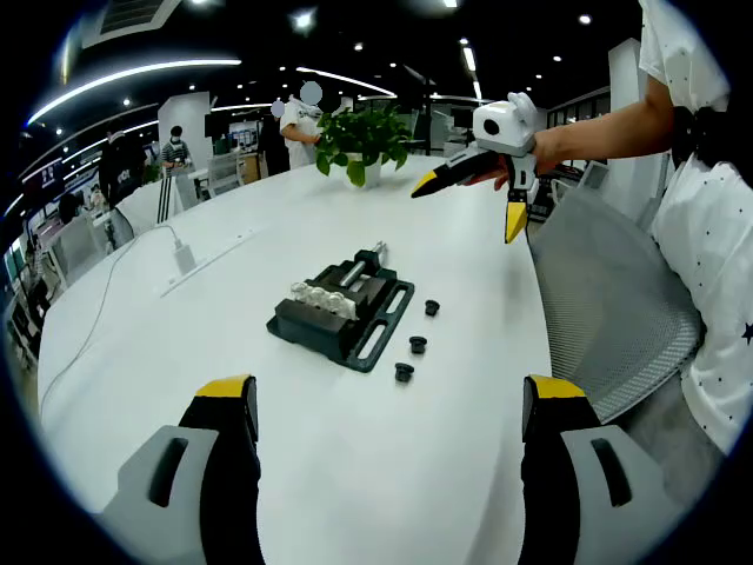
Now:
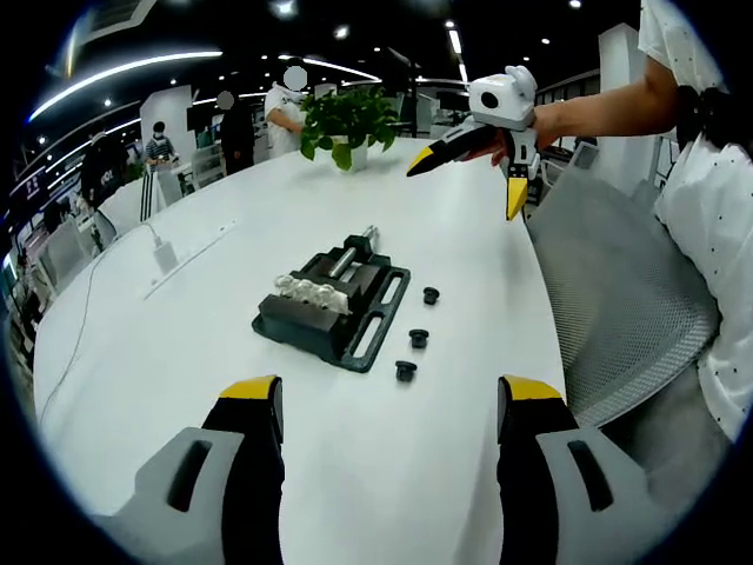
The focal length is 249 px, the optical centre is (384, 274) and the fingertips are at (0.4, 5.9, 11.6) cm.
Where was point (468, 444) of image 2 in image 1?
[468, 444]
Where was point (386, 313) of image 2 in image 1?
[390, 321]
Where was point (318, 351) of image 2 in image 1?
[326, 351]
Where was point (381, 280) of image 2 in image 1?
[387, 292]
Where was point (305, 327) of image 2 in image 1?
[315, 330]
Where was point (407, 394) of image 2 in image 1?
[405, 393]
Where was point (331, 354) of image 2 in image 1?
[338, 355]
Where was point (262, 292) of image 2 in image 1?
[279, 297]
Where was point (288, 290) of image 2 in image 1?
[302, 295]
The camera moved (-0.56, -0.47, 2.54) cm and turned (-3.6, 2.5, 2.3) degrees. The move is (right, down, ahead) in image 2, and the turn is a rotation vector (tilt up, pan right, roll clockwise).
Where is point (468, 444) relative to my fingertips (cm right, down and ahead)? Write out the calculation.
In image 1: (468, 444)
Lens distortion: too large to triangulate
Depth ~ 14.5 cm
Right of the camera ~ 6.2 cm
Down from the camera ~ 12.5 cm
Offset = (right, down, depth) - fingertips = (6.2, 12.5, 14.5) - (0.4, 5.9, 11.6) = (5.8, 6.6, 2.9) cm
Between the fingers? no
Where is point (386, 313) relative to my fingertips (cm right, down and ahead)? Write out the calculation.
In image 1: (390, 321)
Lens distortion: small
Corrected for the turn = (390, 321) rotated by (3.6, -2.5, -2.3) degrees = (381, 305)
Shift in y = 305 - 313 = -8 px, too small to triangulate
Depth ~ 25.1 cm
Right of the camera = (x - centre x) * depth / focal length = (386 - 384) * 25.1 / 249 = 0.2 cm
Down from the camera = (y - centre y) * depth / focal length = (313 - 274) * 25.1 / 249 = 3.9 cm
Offset = (right, down, depth) - fingertips = (0.2, 3.9, 25.1) - (0.4, 5.9, 11.6) = (-0.2, -2.0, 13.5) cm
Between the fingers? no
